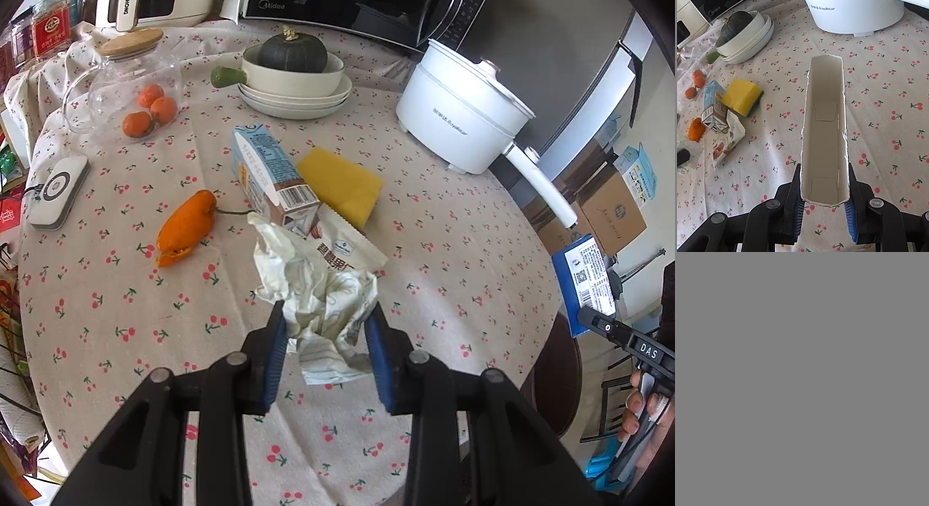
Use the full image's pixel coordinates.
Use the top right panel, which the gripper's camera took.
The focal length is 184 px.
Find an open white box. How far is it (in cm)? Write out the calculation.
Location: (825, 127)
Opposite edges: (802, 131), (846, 130)
Span in pixels = √((846 − 802)² + (131 − 130)²) = 44 px
Physical span ≈ 2.3 cm
Depth = focal length × physical span / span in pixels = 184 × 2.3 / 44 = 9.6 cm
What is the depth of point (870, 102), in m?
0.26
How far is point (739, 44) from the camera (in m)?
0.38
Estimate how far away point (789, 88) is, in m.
0.32
